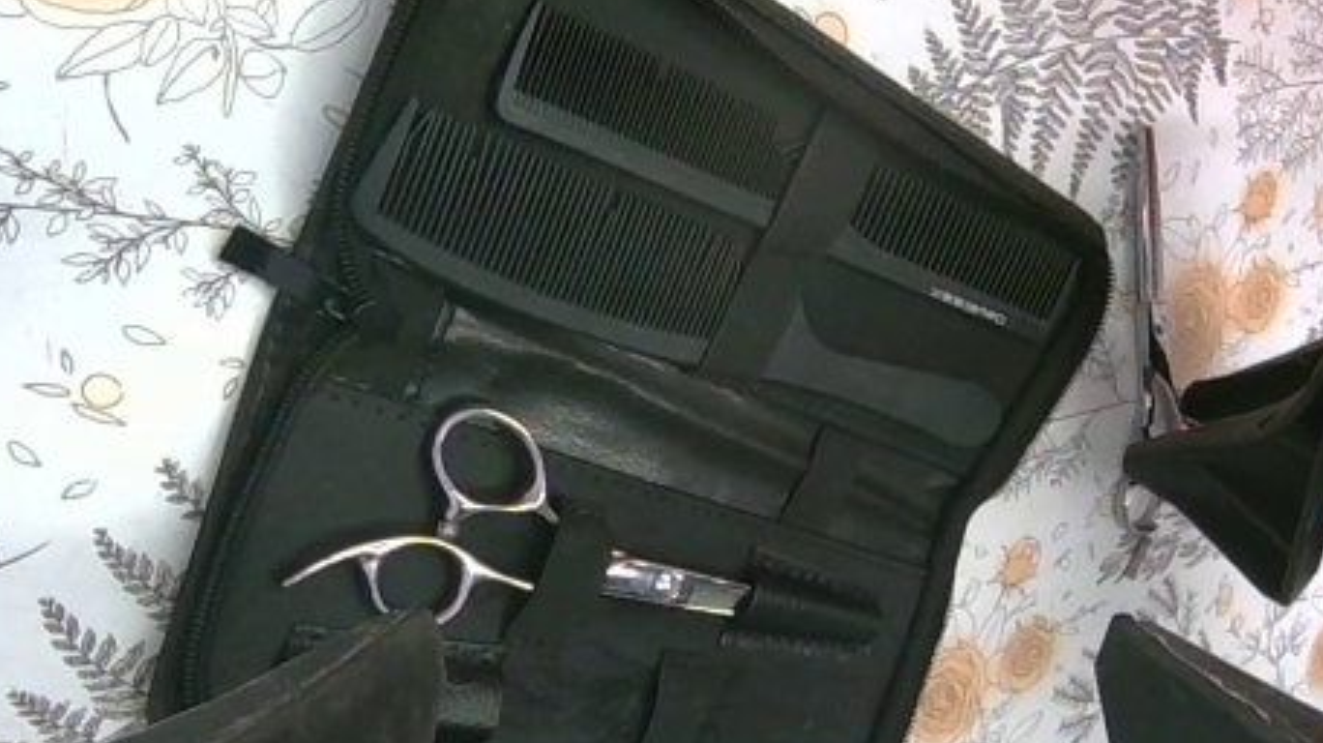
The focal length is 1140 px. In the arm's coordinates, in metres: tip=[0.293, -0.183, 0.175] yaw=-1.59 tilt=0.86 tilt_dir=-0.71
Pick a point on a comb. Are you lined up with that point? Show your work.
Comb: pixel (517, 230)
Where the gripper would land if lowered vertically: (400, 453)
Error right in the image ~ 0.026 m
Error up in the image ~ 0.051 m
Image right, in the arm's axes = (cos(yaw), sin(yaw)) = (cos(-1.59), sin(-1.59)) = (-0.019, -1.000)
Image up, in the arm's axes = (-sin(yaw), cos(yaw)) = (1.000, -0.019)
Move = error right * image right + error up * image up = 0.026 * (-0.019, -1.000) + 0.051 * (1.000, -0.019) = (0.051, -0.027) m
Goal = tip + move = (0.293, -0.183) + (0.051, -0.027) = (0.344, -0.210) m
Length of the move = sqrt(0.051**2 + (-0.027)**2) = 0.058 m
Lined up (within 0.02 m)? 0.058 >= 0.02, so no
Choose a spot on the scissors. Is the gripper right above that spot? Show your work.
Scissors: pixel (633, 579)
Where the gripper would land if lowered vertically: (400, 453)
Error right in the image ~ 0.058 m
Error up in the image ~ -0.040 m
Image right, in the arm's axes = (cos(yaw), sin(yaw)) = (cos(-1.59), sin(-1.59)) = (-0.019, -1.000)
Image up, in the arm's axes = (-sin(yaw), cos(yaw)) = (1.000, -0.019)
Move = error right * image right + error up * image up = 0.058 * (-0.019, -1.000) + (-0.040) * (1.000, -0.019) = (-0.041, -0.057) m
Goal = tip + move = (0.293, -0.183) + (-0.041, -0.057) = (0.252, -0.240) m
Length of the move = sqrt((-0.041)**2 + (-0.057)**2) = 0.070 m
Lined up (within 0.02 m)? 0.070 >= 0.02, so no
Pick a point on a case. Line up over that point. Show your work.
Case: pixel (781, 320)
Where the gripper would land if lowered vertically: (400, 453)
Error right in the image ~ 0.099 m
Error up in the image ~ 0.027 m
Image right, in the arm's axes = (cos(yaw), sin(yaw)) = (cos(-1.59), sin(-1.59)) = (-0.019, -1.000)
Image up, in the arm's axes = (-sin(yaw), cos(yaw)) = (1.000, -0.019)
Move = error right * image right + error up * image up = 0.099 * (-0.019, -1.000) + 0.027 * (1.000, -0.019) = (0.025, -0.100) m
Goal = tip + move = (0.293, -0.183) + (0.025, -0.100) = (0.318, -0.283) m
Length of the move = sqrt(0.025**2 + (-0.100)**2) = 0.103 m
Lined up before the move (within 0.02 m)? 0.103 >= 0.02, so no
